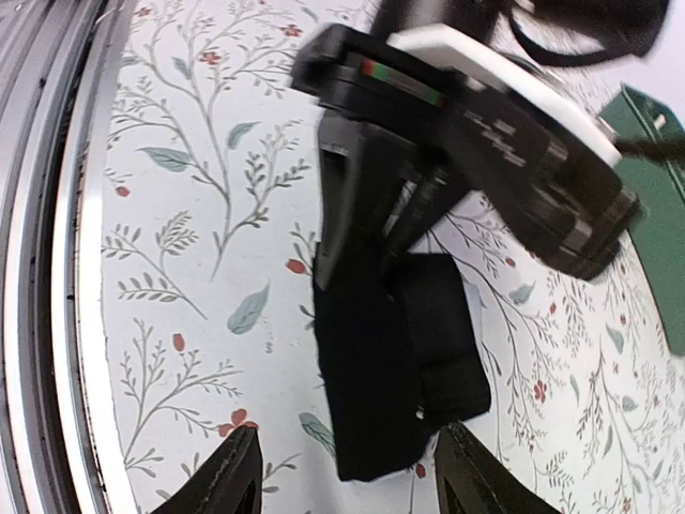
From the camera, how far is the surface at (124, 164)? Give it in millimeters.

176mm

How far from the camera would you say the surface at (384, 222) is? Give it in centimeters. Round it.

14cm

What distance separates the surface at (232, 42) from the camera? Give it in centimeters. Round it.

24cm

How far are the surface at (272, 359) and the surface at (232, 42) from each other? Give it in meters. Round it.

0.23m

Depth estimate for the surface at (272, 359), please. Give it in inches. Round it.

6in

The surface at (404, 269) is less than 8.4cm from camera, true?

no

